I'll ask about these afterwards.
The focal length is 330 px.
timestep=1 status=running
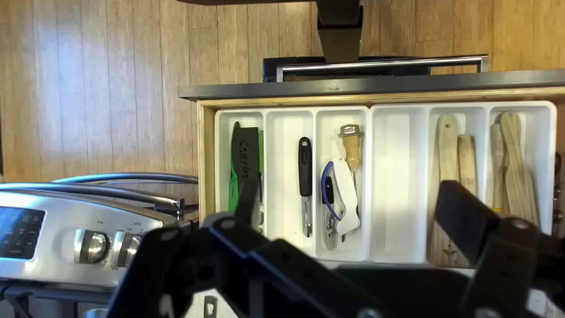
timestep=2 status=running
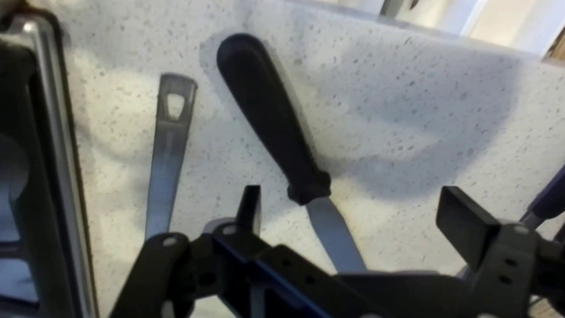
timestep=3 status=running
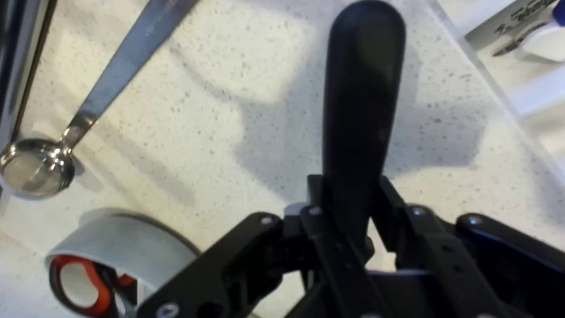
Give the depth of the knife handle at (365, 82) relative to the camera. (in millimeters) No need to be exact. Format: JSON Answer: {"answer_mm": 123}
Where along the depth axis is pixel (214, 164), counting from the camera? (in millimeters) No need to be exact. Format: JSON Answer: {"answer_mm": 270}
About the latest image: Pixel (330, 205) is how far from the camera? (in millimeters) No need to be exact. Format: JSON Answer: {"answer_mm": 159}
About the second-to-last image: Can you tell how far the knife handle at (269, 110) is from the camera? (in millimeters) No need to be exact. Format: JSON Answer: {"answer_mm": 201}
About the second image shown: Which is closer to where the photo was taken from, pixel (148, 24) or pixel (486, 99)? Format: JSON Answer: {"answer": "pixel (148, 24)"}
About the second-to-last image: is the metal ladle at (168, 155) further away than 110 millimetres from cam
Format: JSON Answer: {"answer": true}
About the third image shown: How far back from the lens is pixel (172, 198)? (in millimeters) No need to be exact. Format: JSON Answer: {"answer_mm": 324}
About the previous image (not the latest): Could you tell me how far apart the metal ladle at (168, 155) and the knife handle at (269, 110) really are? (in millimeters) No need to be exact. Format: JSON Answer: {"answer_mm": 82}
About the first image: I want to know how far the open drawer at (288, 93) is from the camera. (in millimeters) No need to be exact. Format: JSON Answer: {"answer_mm": 575}
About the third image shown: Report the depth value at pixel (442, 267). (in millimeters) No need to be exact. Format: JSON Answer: {"answer_mm": 89}
